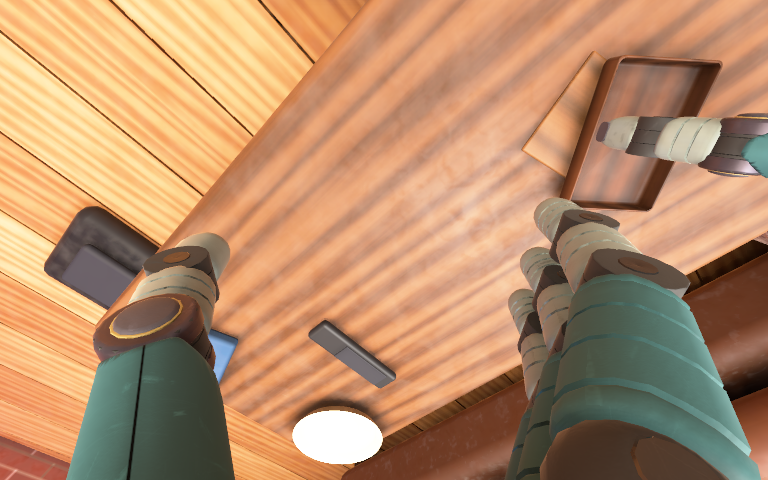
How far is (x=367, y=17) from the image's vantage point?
1.063 ft

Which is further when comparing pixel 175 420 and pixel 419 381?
pixel 419 381

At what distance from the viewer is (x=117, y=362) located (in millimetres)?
96

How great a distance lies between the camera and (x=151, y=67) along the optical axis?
723 mm

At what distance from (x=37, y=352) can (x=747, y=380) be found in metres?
2.459

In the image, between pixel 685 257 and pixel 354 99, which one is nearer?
pixel 354 99

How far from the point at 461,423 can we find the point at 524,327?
1149 millimetres

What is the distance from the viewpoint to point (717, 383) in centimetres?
6.2

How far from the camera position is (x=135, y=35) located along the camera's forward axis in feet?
2.274

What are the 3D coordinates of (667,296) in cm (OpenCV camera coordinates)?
(8.6, 1.7, 8.6)

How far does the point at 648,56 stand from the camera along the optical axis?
1.025 ft

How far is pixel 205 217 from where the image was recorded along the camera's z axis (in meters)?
0.432

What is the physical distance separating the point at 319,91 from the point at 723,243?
25.86 inches

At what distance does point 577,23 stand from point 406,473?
142.8 centimetres

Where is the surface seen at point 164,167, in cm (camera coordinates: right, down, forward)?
(-64.8, -21.4, 83.4)

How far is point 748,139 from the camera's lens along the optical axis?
18.9 cm

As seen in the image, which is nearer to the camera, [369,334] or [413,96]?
[413,96]

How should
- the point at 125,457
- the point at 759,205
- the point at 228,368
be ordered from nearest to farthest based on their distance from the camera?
the point at 125,457, the point at 759,205, the point at 228,368

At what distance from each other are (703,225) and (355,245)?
539mm

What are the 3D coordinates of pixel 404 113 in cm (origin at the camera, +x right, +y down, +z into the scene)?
(2.7, -16.5, 36.7)

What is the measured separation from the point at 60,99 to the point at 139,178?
9.83 inches

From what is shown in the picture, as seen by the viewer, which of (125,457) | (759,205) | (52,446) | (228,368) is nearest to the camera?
(125,457)

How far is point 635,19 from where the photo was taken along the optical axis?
32.4 centimetres
